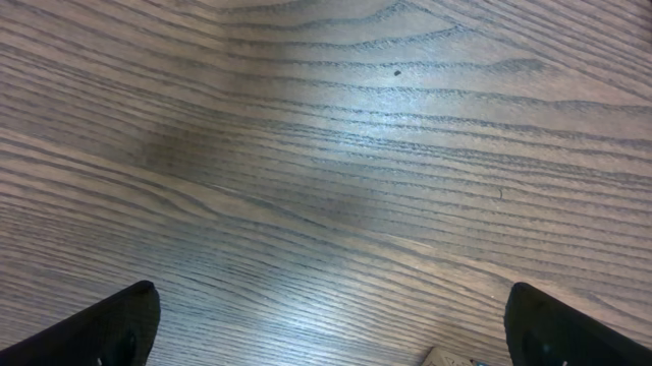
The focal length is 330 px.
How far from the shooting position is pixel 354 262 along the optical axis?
19.5 centimetres

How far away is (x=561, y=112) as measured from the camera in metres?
0.19

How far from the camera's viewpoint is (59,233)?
0.581 ft

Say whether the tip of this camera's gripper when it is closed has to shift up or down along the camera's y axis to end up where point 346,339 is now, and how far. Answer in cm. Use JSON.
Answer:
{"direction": "down", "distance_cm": 6.4}

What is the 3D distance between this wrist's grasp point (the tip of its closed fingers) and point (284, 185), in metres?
0.10

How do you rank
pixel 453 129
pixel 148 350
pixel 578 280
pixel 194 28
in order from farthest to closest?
pixel 578 280, pixel 453 129, pixel 194 28, pixel 148 350

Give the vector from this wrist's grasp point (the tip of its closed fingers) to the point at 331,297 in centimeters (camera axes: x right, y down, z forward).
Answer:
(0.3, 3.5, 10.4)

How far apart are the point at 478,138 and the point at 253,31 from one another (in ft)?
0.44

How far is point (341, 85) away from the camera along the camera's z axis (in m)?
0.17

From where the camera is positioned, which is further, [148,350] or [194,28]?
[194,28]

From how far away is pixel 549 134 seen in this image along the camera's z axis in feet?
0.62

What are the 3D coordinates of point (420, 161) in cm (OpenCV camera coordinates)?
(5.2, -1.3, 18.5)

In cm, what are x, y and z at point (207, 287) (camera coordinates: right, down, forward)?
(-7.0, 6.0, 19.1)

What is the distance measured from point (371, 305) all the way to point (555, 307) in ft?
0.46

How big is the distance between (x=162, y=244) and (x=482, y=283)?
0.19m

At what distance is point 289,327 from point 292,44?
6.40 inches

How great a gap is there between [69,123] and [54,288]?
94 mm

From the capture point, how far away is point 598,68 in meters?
0.18

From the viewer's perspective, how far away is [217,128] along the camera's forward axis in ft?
0.56

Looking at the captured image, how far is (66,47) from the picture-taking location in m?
0.16

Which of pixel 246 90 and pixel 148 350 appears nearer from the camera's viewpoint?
pixel 148 350

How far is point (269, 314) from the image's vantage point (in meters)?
0.20

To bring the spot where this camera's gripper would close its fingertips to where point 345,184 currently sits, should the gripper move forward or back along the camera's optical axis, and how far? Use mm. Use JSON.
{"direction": "forward", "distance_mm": 89}

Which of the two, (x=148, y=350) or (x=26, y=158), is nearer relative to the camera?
(x=148, y=350)

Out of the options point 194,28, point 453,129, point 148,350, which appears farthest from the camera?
point 453,129

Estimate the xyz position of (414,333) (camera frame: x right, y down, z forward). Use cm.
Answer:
(5.5, 9.6, 21.0)

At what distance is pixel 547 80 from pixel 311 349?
0.21 meters
